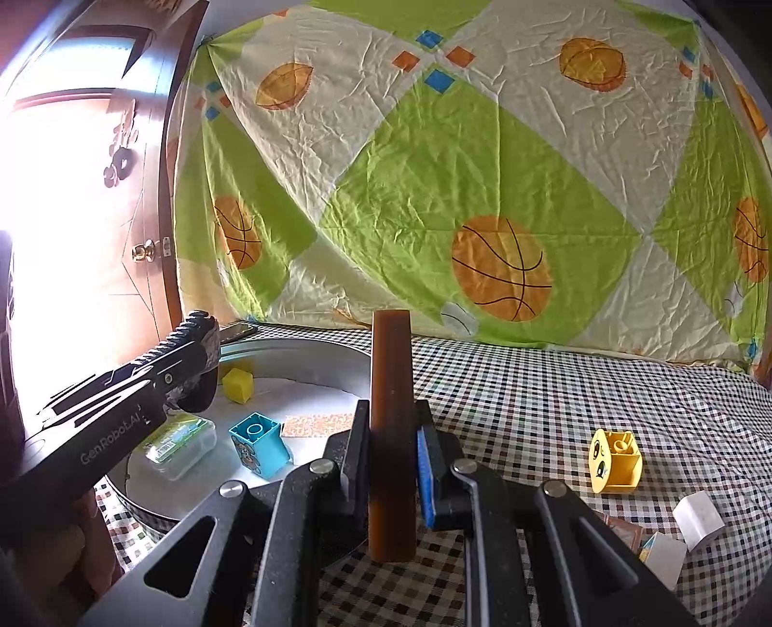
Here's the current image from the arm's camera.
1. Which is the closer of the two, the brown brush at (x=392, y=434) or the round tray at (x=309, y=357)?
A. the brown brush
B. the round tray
A.
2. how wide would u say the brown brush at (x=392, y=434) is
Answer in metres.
0.016 metres
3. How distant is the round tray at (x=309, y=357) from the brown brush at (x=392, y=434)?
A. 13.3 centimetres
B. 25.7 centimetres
B.
